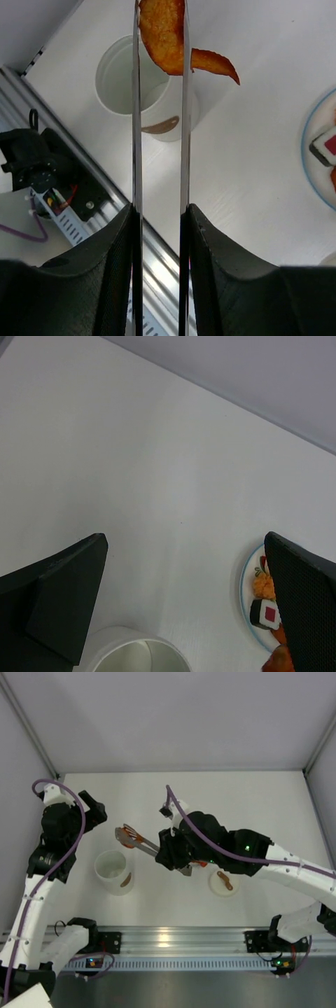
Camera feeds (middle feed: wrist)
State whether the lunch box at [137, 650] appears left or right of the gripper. Left
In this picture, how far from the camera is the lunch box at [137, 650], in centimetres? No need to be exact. 36 cm
